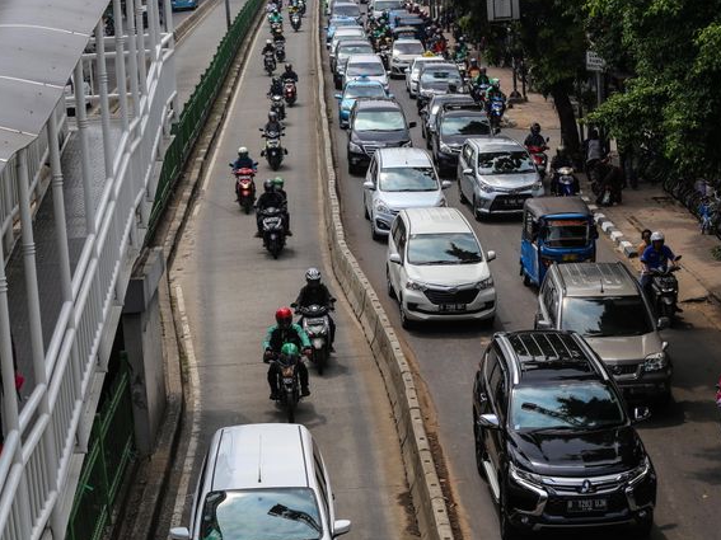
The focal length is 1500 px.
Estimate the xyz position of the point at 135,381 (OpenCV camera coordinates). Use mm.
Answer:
(-2878, 1431, 19109)

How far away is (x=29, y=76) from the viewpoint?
10.2 metres

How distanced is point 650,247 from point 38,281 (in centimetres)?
1320

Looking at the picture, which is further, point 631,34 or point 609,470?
point 631,34

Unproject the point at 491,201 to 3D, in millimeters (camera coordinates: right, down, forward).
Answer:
(2925, -1534, 33578)

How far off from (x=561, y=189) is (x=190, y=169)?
12.2 meters

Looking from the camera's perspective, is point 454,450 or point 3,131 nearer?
point 3,131

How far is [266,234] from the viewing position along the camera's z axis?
31559 mm

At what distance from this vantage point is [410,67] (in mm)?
57449

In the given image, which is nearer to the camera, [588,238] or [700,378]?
[700,378]

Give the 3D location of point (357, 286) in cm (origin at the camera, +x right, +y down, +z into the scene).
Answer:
(-5, 30, 2747)

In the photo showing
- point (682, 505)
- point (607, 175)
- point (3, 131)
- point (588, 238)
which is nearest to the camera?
point (3, 131)

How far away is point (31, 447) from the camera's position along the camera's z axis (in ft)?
33.6

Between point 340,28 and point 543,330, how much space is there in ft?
184

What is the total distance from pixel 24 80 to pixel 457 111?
1229 inches

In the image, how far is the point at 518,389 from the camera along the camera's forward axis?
1696 centimetres

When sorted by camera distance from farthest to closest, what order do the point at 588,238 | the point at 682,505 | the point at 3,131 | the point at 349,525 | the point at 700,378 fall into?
the point at 588,238 > the point at 700,378 > the point at 682,505 > the point at 349,525 > the point at 3,131

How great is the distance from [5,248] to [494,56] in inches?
1211

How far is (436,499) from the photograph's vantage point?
16580mm

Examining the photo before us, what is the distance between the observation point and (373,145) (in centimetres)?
4021

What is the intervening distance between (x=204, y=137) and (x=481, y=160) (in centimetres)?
1488

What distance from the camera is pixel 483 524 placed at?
17.1 meters

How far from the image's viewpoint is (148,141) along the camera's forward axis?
18060 millimetres
